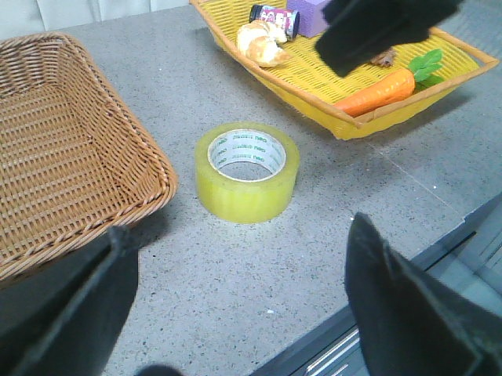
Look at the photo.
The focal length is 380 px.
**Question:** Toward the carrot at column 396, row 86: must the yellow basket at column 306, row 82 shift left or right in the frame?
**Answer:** right

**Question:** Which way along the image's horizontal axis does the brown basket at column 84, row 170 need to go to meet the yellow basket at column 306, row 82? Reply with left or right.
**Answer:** right

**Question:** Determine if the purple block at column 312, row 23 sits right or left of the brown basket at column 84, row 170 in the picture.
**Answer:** right

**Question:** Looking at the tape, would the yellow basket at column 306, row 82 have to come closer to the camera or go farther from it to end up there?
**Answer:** closer

